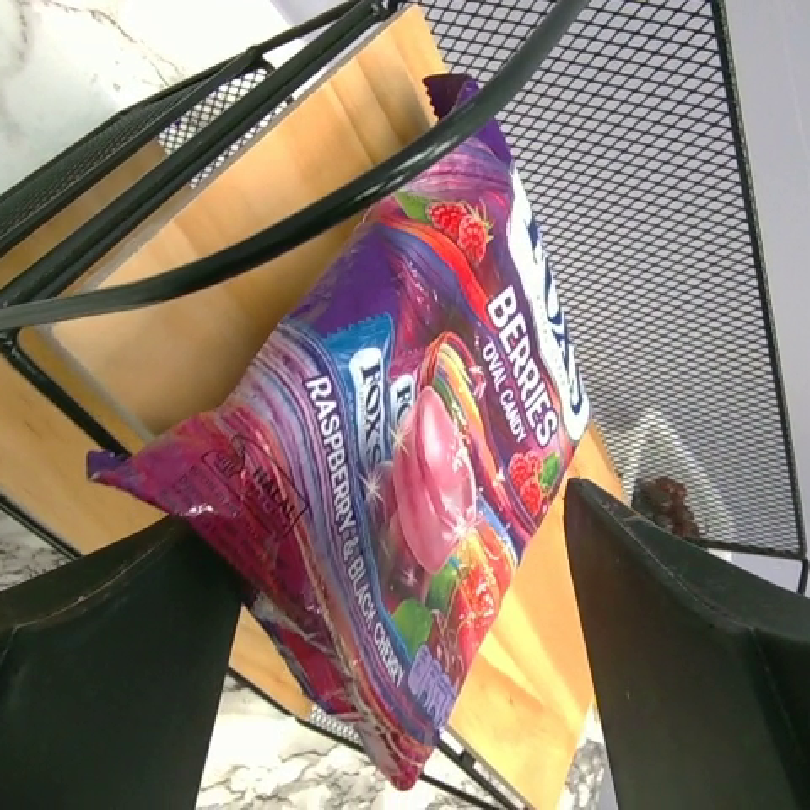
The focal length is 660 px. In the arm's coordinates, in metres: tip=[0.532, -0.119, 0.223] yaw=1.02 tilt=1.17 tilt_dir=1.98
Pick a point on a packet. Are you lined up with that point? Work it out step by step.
Packet: pixel (373, 476)
Going straight down, the gripper lands at: (408, 496)
Offset right in the image ≈ -0.018 m
Offset up in the image ≈ 0.007 m
Image right, in the arm's axes = (cos(yaw), sin(yaw)) = (cos(1.02), sin(1.02)) = (0.523, 0.852)
Image up, in the arm's axes = (-sin(yaw), cos(yaw)) = (-0.852, 0.523)
Move = offset right * image right + offset up * image up = -0.018 * (0.523, 0.852) + 0.007 * (-0.852, 0.523) = (-0.015, -0.012) m
Goal = tip + move = (0.532, -0.119) + (-0.015, -0.012) = (0.517, -0.131) m
Distance to move = sqrt((-0.015)^2 + (-0.012)^2) = 0.019 m
Lined up (within 0.02 m)? 0.019 < 0.02, so yes
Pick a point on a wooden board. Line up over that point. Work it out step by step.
Wooden board: pixel (152, 367)
Going straight down, the gripper lands at: (408, 496)
Offset right in the image ≈ -0.041 m
Offset up in the image ≈ 0.029 m
Image right, in the arm's axes = (cos(yaw), sin(yaw)) = (cos(1.02), sin(1.02)) = (0.523, 0.852)
Image up, in the arm's axes = (-sin(yaw), cos(yaw)) = (-0.852, 0.523)
Move = offset right * image right + offset up * image up = -0.041 * (0.523, 0.852) + 0.029 * (-0.852, 0.523) = (-0.046, -0.020) m
Goal = tip + move = (0.532, -0.119) + (-0.046, -0.020) = (0.486, -0.139) m
Distance to move = sqrt((-0.046)^2 + (-0.020)^2) = 0.050 m
Lined up already (within 0.02 m)? 0.050 >= 0.02, so no
